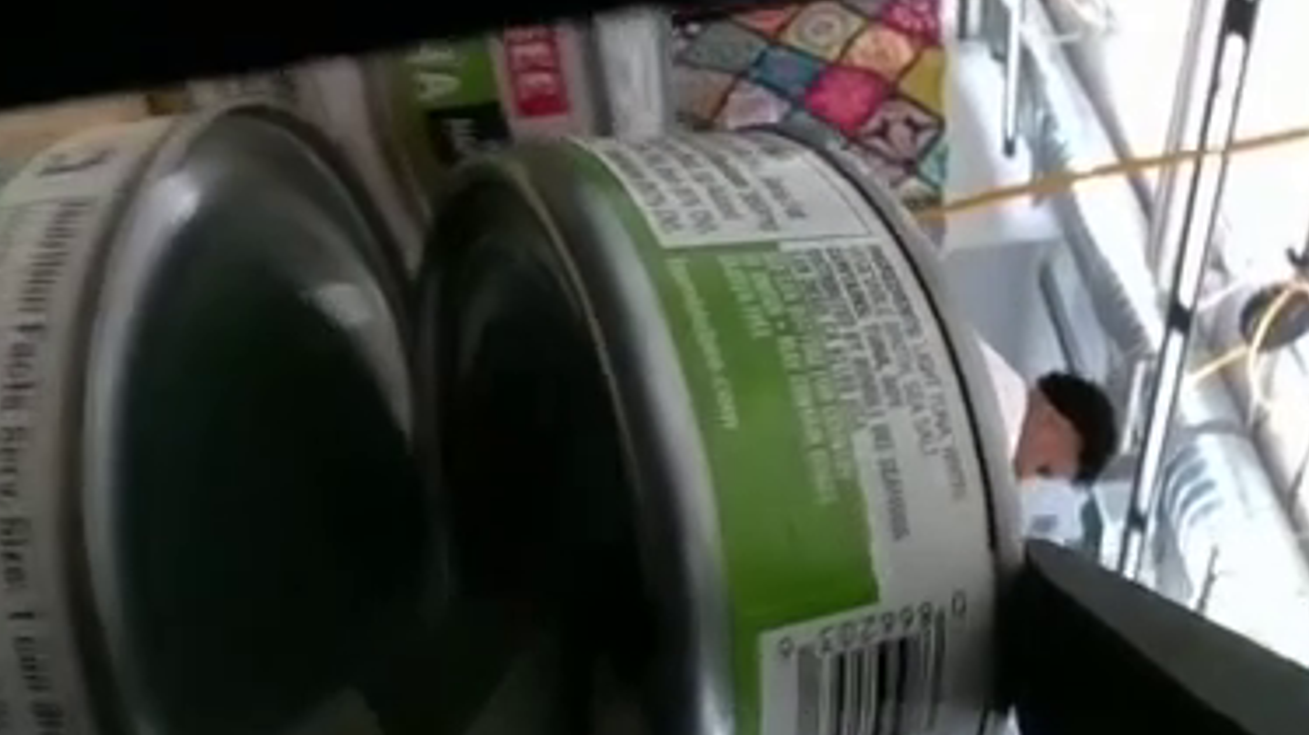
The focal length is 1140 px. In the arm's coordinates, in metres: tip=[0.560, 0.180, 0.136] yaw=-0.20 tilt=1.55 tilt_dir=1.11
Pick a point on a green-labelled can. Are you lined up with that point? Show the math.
Green-labelled can: at (757, 460)
Where the gripper would land, going straight down: (262, 627)
Offset right in the image ~ -0.022 m (measured in the arm's xy plane; from this camera angle, the point appears right of the landing spot)
Offset up in the image ~ -0.006 m (measured in the arm's xy plane; from this camera angle, the point appears above the landing spot)
Image right, in the arm's axes = (cos(yaw), sin(yaw)) = (cos(-0.20), sin(-0.20)) = (0.980, -0.199)
Image up, in the arm's axes = (-sin(yaw), cos(yaw)) = (0.199, 0.980)
Move = offset right * image right + offset up * image up = -0.022 * (0.980, -0.199) + (-0.006) * (0.199, 0.980) = (-0.023, -0.002) m
New position = tip + move = (0.560, 0.180) + (-0.023, -0.002) = (0.537, 0.178) m
Distance to move = sqrt((-0.023)**2 + (-0.002)**2) = 0.023 m
Lined up (within 0.02 m)? 0.023 >= 0.02, so no
